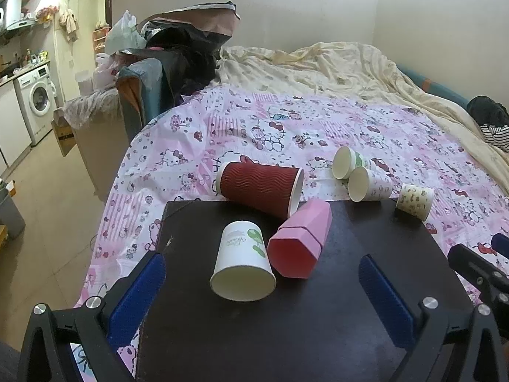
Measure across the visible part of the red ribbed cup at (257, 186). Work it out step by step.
Real size ≈ 6.8 cm
Edge pixels: (254, 208), (262, 164)
Size in pixels = √((262 - 254)² + (208 - 164)²) = 45 px
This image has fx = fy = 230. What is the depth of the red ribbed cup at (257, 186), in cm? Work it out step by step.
Depth = focal length × real size / size in pixels = 230 × 6.8 / 45 = 34.8 cm
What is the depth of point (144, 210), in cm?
34.5
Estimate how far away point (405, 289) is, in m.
0.070
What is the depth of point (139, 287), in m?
0.079
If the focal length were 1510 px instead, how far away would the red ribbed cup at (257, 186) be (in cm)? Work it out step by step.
Depth = focal length × real size / size in pixels = 1510 × 6.8 / 45 = 228.2 cm
